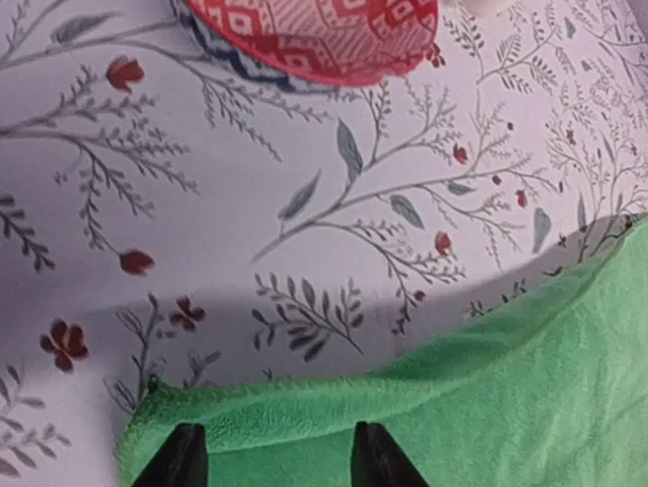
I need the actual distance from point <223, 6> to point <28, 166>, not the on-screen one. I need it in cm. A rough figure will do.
10 cm
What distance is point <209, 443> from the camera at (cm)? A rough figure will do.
15 cm
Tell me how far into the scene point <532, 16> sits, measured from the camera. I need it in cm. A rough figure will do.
32 cm
